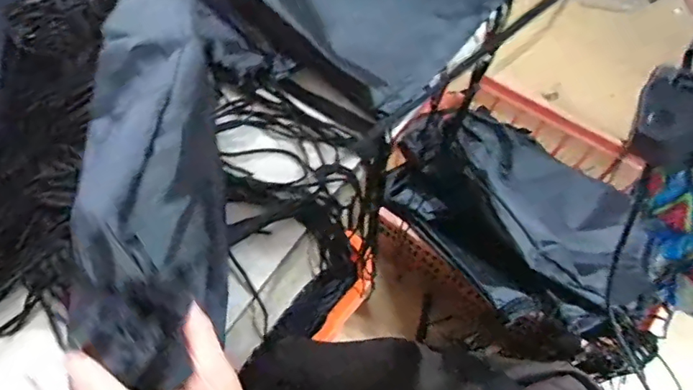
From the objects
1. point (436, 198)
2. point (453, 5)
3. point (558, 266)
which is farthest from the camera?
point (436, 198)

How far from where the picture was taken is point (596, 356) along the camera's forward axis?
0.850 metres

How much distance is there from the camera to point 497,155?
38.03 inches

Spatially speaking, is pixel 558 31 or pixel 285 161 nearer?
pixel 285 161

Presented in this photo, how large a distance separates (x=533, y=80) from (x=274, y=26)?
1.129m

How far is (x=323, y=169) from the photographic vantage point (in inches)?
20.09

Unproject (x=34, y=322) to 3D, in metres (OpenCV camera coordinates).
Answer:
(-0.266, 0.109, 0.439)

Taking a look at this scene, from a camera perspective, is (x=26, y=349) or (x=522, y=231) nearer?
(x=26, y=349)

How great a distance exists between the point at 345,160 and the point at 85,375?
0.336 meters

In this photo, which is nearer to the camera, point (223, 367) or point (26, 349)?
point (223, 367)

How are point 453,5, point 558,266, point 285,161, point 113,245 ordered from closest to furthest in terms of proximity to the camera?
point 113,245 → point 285,161 → point 453,5 → point 558,266

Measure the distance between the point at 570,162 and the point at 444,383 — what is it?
0.701 meters

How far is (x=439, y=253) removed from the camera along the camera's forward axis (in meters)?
0.918

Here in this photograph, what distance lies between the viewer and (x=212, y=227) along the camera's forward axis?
45.5 centimetres

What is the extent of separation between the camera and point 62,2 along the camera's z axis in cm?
57.5

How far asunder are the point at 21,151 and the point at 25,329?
15.7cm

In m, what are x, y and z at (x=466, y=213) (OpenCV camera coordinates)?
(0.215, 0.033, 0.921)

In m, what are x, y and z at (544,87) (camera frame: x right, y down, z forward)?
(0.564, -0.306, 1.466)

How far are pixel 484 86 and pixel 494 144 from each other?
7.96 inches

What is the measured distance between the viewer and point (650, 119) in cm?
25.5

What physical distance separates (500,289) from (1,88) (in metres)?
0.763

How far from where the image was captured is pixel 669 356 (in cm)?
85.0

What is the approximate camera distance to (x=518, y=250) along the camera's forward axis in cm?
88.3
